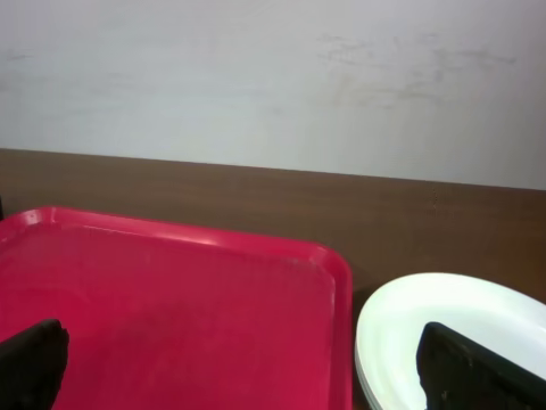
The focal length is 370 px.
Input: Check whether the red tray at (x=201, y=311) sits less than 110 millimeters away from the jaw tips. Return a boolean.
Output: False
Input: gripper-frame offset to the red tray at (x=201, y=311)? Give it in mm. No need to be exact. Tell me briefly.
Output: Move 36 millimeters left, 159 millimeters down and 194 millimeters forward.
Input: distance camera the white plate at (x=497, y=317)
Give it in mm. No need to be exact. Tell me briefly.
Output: Its depth is about 312 millimeters.
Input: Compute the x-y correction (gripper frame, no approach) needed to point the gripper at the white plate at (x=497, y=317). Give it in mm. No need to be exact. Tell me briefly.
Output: The gripper should go 219 millimeters right and 147 millimeters down.
